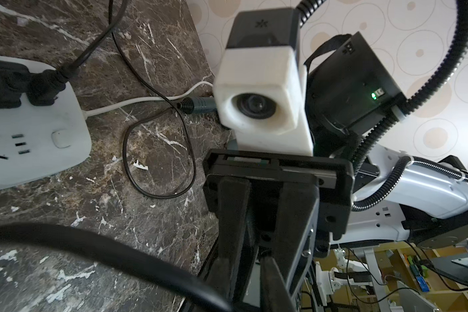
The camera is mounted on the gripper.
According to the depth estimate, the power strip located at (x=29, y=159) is 18.3 centimetres from the camera.
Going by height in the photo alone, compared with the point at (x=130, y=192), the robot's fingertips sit lower.
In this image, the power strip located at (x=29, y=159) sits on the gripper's left.
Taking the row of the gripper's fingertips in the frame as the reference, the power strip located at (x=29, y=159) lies above it.
